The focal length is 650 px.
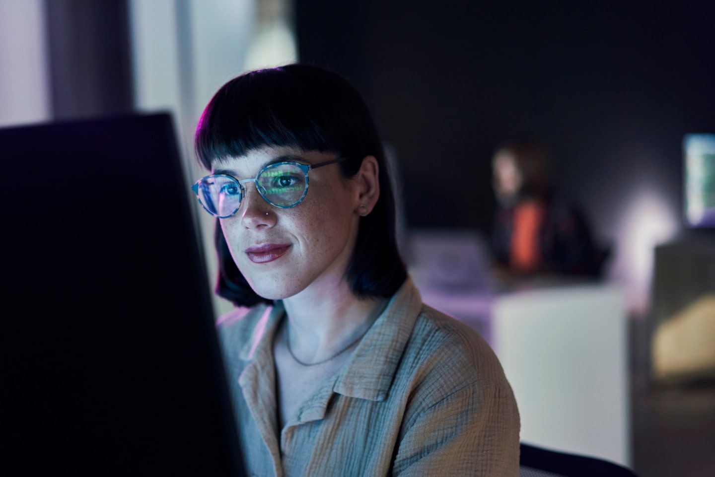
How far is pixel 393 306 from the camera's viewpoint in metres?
1.09

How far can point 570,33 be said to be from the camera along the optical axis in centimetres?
552

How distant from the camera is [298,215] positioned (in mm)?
969

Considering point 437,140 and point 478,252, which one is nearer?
point 478,252

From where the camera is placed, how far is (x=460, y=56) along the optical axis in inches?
222

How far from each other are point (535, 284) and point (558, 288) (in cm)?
20

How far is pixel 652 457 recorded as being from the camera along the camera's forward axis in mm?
3137

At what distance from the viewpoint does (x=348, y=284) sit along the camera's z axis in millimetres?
1129

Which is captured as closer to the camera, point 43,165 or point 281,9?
point 43,165

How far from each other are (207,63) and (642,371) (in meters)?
3.70

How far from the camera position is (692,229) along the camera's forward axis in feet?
18.9

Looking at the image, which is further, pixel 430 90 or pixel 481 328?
pixel 430 90

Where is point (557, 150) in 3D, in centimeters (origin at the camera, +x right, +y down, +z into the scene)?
(177, -78, 570)

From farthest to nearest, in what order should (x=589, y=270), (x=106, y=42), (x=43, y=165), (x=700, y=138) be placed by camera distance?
(x=700, y=138) → (x=589, y=270) → (x=106, y=42) → (x=43, y=165)

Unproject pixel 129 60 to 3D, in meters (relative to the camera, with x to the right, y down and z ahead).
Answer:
(-0.98, -0.76, 2.76)

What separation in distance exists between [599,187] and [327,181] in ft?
17.3

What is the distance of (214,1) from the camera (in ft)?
10.8

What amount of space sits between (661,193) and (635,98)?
36.7 inches

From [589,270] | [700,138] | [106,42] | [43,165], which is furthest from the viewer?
[700,138]

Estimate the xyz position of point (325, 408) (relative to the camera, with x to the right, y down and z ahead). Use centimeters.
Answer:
(-5, 26, 99)

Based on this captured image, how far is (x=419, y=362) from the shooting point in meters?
0.98

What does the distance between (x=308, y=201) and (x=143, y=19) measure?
7.51ft

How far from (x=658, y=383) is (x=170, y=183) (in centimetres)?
458
